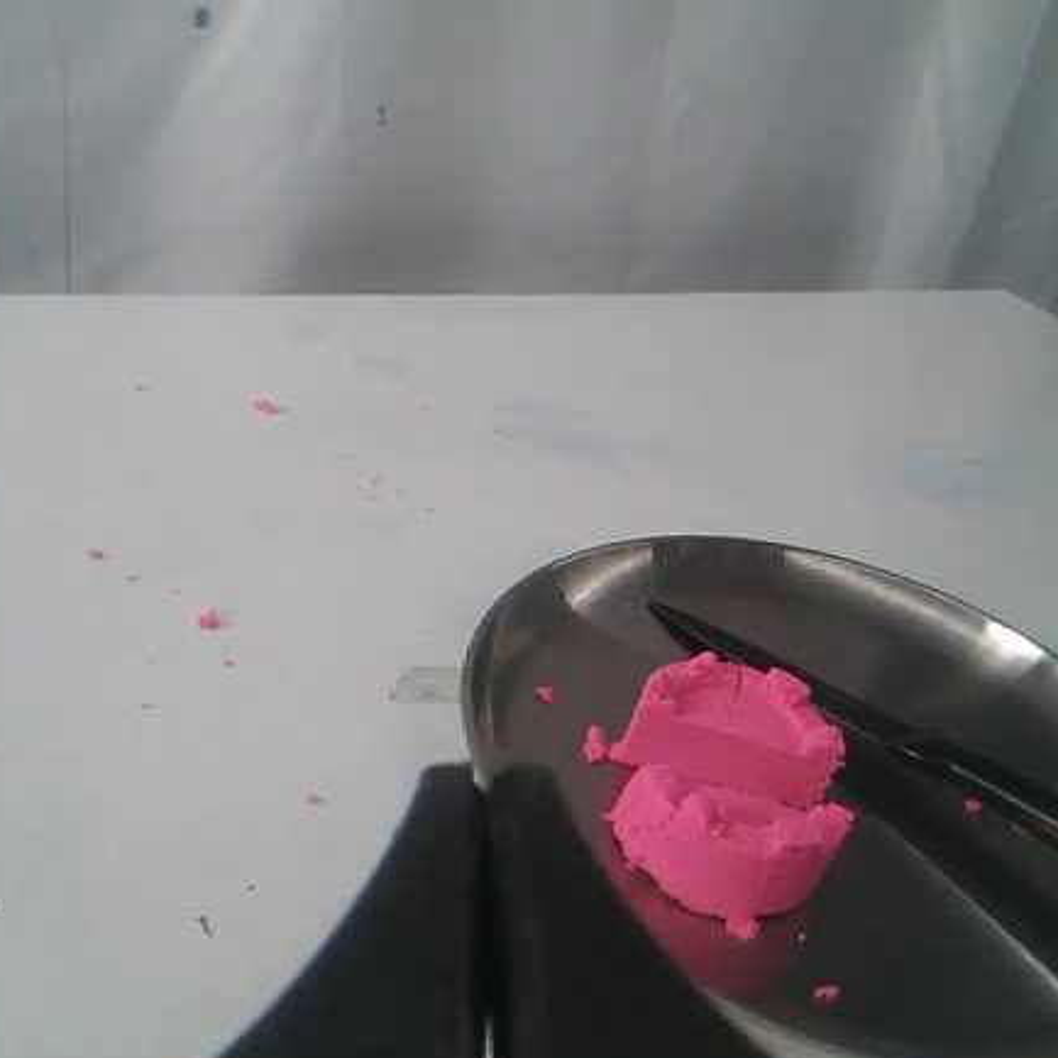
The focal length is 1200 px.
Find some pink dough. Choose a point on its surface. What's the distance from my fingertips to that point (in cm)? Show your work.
Where the fingertips would meet: pixel (488, 852), depth ≈ 12.0 cm
Pink dough: pixel (736, 726), depth ≈ 39.1 cm
Ahead = object depth - fingertip depth = 39.1 - 12.0 = 27.1 cm
Right of the fingertips ≈ 8.4 cm
Down from the fingertips ≈ 3.2 cm
Distance = √(ahead² + right² + down²) = √(27.1² + 8.4² + 3.2²) = 28.6 cm
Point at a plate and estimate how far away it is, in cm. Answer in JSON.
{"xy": [981, 959], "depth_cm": 35.6}
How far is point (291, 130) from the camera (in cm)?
75.0
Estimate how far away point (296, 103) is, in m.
0.743
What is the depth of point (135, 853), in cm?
33.9
